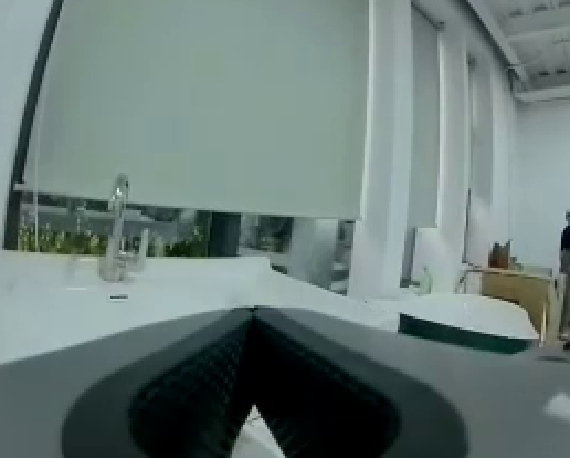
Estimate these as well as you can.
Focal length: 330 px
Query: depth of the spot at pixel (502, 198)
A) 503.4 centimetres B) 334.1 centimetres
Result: B
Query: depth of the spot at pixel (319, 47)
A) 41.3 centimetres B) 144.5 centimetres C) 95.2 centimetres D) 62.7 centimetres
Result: B
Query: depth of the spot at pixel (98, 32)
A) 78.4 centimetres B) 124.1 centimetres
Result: A
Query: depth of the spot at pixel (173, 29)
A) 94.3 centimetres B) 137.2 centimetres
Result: A
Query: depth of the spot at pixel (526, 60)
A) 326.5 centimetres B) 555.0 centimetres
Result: A
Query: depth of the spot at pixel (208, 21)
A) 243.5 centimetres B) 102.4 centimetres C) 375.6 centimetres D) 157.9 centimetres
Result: B
